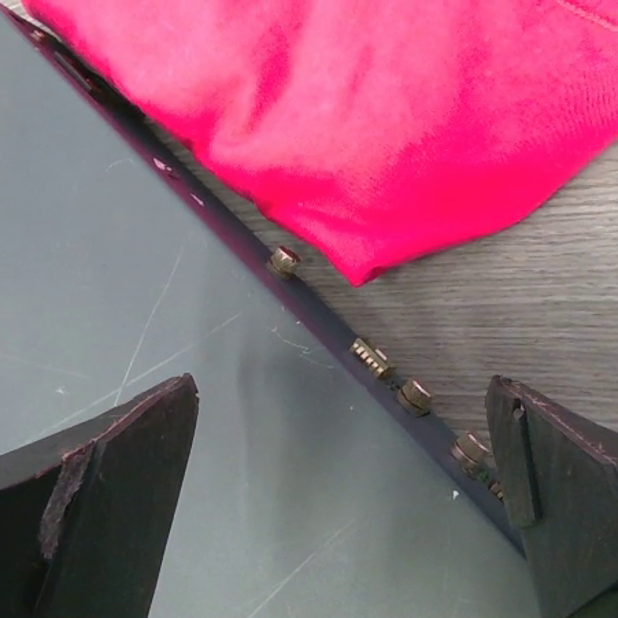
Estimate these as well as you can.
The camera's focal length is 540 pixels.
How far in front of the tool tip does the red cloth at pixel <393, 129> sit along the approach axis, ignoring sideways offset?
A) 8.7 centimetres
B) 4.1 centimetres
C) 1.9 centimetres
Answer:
A
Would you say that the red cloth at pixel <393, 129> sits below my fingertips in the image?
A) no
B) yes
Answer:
A
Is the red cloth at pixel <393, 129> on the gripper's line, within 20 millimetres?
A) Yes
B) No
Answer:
B
